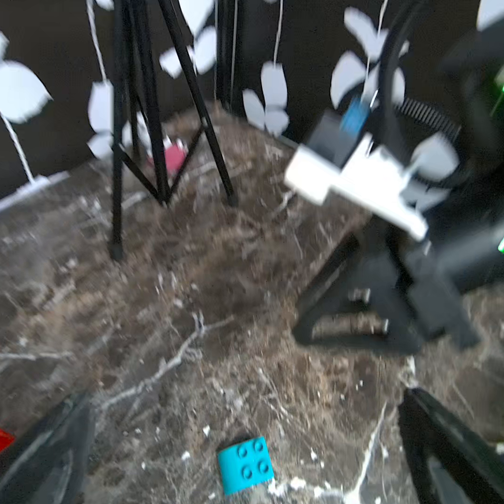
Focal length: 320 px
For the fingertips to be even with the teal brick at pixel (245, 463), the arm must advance 109 mm.
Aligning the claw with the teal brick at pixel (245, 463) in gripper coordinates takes 4 mm right and 238 mm down.
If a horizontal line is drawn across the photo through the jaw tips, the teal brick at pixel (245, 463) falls below it.
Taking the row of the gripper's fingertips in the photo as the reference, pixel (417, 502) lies below it.
